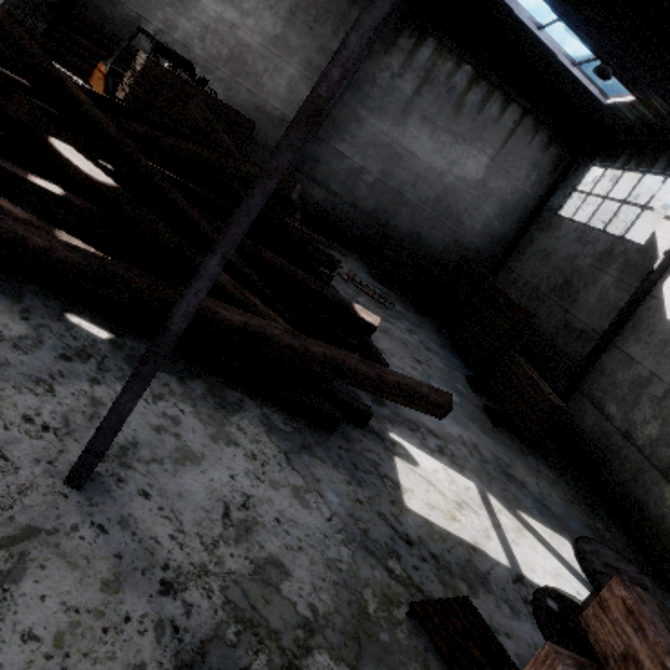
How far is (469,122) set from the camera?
18502 mm

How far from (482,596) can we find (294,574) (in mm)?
2171

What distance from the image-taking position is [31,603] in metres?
3.29

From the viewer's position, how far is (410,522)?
6.08 meters

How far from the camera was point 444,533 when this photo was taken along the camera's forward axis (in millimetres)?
6282

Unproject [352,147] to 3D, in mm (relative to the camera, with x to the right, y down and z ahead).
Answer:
(634, -6281, 18769)

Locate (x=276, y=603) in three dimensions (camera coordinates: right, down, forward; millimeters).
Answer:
(-355, 1764, 4166)

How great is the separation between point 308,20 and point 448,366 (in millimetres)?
11939

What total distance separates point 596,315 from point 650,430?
394 cm

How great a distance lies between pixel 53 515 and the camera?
382 cm

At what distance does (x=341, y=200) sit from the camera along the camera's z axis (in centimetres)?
1936

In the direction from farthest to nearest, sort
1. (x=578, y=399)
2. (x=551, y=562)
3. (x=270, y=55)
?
(x=270, y=55)
(x=578, y=399)
(x=551, y=562)

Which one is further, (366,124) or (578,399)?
(366,124)

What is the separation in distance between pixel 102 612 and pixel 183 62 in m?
12.3

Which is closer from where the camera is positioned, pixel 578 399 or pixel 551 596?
pixel 551 596

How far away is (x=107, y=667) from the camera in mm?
3221

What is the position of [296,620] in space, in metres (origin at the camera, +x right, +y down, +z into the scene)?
(-0.22, 1.86, 4.14)

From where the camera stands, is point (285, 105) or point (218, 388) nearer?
point (218, 388)

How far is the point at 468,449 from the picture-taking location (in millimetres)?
8936

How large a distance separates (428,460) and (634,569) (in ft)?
8.73

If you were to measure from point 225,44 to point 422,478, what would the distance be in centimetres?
1570

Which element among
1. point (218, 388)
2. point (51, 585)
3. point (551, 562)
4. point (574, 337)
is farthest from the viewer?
point (574, 337)

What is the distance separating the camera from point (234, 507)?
188 inches
